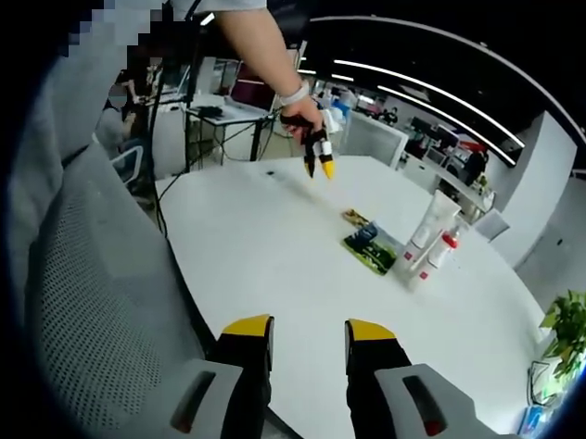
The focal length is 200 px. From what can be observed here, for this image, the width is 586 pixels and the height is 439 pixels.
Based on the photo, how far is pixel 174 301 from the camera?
0.745 ft

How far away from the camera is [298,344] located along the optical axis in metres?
0.217

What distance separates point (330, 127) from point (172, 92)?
1262 millimetres

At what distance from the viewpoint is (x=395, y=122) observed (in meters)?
4.391

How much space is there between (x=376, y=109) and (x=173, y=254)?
5.786m

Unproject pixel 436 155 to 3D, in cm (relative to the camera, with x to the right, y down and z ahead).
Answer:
(245.0, -116.4, 260.7)

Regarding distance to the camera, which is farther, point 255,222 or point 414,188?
point 414,188

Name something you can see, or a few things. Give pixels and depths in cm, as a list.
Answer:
- worktop (275, 266): 31.6 cm
- green packet (370, 249): 39.3 cm

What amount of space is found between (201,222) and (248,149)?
1.858 m

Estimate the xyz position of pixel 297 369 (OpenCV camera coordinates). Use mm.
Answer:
(2, 182, 189)

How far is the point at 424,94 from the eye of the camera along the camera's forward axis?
352.2 centimetres

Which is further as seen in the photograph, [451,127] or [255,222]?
[451,127]

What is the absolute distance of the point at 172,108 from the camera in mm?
1217

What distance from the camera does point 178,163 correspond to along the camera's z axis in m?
1.540

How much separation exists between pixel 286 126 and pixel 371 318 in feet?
1.481

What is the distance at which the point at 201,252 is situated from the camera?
0.302 metres

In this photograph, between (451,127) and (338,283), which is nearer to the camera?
(338,283)

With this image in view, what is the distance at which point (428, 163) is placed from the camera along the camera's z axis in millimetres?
2043
